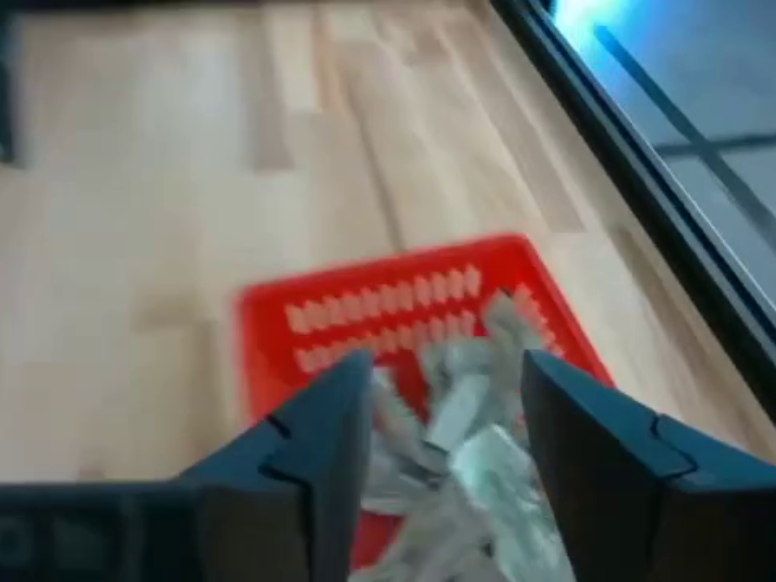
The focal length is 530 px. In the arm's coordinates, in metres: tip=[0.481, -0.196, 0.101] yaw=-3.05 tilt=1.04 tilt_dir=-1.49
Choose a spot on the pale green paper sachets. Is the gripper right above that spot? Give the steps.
Pale green paper sachets: pixel (451, 424)
Spot straight below the gripper: (433, 504)
Offset right in the picture ≈ 0.006 m
Offset up in the picture ≈ 0.026 m
Picture right, in the arm's axes = (cos(yaw), sin(yaw)) = (cos(-3.05), sin(-3.05)) = (-0.996, -0.091)
Picture up, in the arm's axes = (-sin(yaw), cos(yaw)) = (0.091, -0.996)
Move = offset right × picture right + offset up × picture up = 0.006 × (-0.996, -0.091) + 0.026 × (0.091, -0.996) = (-0.004, -0.026) m
New position = tip + move = (0.481, -0.196) + (-0.004, -0.026) = (0.477, -0.222) m
Distance to move = √((-0.004)² + (-0.026)²) = 0.026 m
Lined up (within 0.02 m)? 0.026 ≥ 0.02, so no
